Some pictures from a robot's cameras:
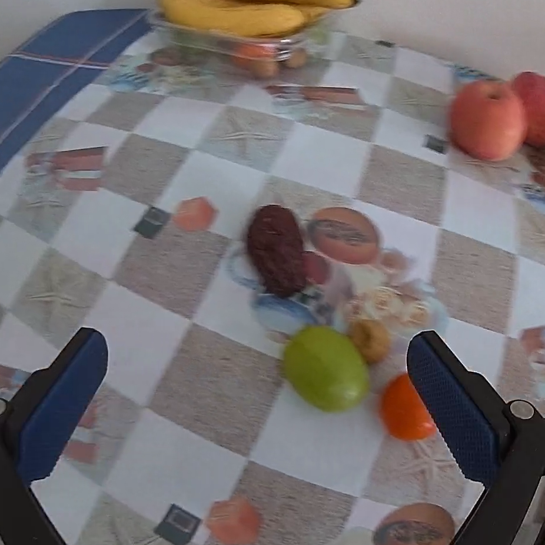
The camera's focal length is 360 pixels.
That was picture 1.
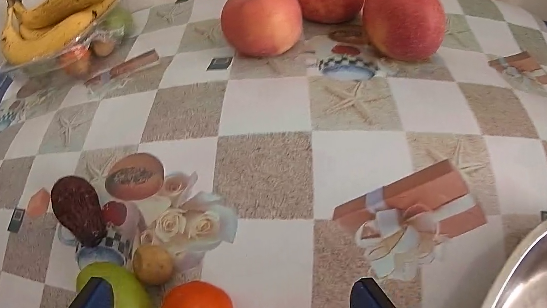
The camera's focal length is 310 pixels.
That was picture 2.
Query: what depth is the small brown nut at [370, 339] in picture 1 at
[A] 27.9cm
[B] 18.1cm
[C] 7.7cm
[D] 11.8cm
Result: [B] 18.1cm
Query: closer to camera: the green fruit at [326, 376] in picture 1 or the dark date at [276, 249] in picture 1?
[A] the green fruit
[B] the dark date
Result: [A] the green fruit
